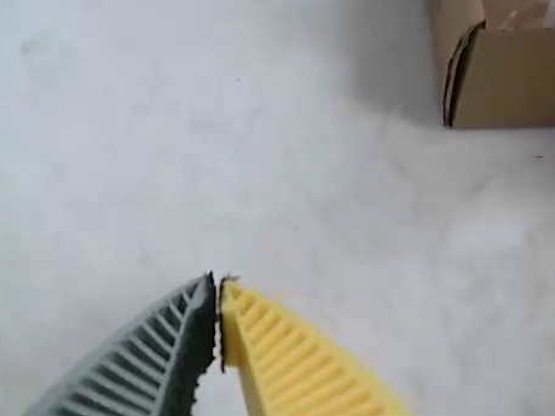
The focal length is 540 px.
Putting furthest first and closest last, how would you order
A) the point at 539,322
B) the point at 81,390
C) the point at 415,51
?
the point at 415,51 → the point at 539,322 → the point at 81,390

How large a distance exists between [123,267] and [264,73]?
4.14 inches

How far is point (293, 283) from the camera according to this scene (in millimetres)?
193

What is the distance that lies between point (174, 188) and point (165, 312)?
10.6 centimetres

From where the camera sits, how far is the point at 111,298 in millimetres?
198

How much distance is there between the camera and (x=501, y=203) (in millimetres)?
199

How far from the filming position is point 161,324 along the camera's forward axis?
0.367 ft

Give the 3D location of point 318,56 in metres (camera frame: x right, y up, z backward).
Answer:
(0.018, 0.068, -0.243)

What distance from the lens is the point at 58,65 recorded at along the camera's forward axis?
0.26 m

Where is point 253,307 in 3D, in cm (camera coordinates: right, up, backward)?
(-0.5, -2.2, -12.2)

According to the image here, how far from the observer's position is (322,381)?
0.10 m

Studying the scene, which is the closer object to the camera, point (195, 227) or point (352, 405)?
point (352, 405)

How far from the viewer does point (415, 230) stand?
7.76 inches

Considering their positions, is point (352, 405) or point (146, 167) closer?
point (352, 405)

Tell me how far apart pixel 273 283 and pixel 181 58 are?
0.12m

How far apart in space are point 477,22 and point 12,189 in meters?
0.19

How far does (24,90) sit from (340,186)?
0.16m

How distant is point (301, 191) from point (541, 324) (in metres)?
0.09

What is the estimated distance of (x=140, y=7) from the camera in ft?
0.90

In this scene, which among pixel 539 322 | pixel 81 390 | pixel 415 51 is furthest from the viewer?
pixel 415 51

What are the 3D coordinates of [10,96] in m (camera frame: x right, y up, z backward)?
(-0.128, 0.054, -0.256)

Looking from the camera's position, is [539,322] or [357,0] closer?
[539,322]

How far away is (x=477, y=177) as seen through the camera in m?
0.20
